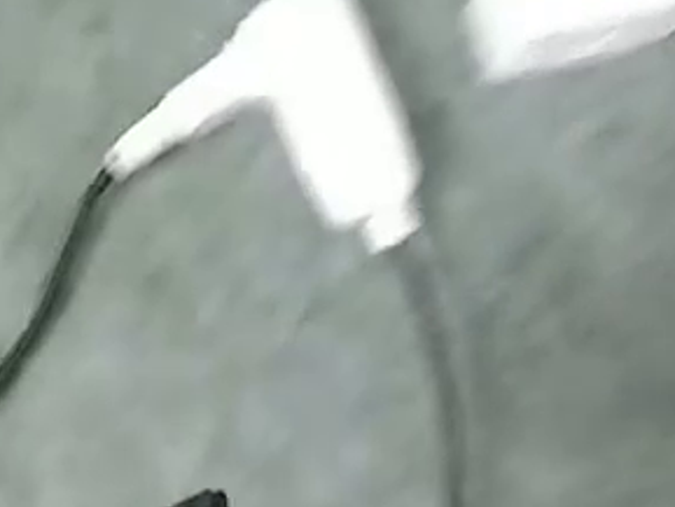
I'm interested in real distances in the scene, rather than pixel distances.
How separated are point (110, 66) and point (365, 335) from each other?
85mm

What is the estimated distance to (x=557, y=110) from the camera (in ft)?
0.847

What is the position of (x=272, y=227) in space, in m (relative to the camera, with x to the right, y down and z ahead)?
(-0.015, -0.006, 0.249)

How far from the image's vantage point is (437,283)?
0.829 ft

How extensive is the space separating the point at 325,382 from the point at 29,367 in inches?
2.72

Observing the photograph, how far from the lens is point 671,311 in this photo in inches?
10.21

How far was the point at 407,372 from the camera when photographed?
9.88 inches

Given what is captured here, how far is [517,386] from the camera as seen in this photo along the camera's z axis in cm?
25.4

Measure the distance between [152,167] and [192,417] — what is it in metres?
0.059

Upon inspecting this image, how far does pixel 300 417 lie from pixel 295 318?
0.023m

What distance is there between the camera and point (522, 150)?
257 millimetres

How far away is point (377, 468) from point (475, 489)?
0.97 inches

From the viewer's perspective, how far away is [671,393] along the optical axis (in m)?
0.259

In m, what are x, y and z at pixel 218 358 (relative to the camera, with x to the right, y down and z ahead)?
(-0.028, 0.025, 0.246)

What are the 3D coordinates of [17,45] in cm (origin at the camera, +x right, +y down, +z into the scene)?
(-7.3, -4.7, 24.5)

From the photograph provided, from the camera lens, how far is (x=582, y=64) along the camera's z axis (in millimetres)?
260

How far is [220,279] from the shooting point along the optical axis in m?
0.247

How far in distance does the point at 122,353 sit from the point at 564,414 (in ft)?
0.352
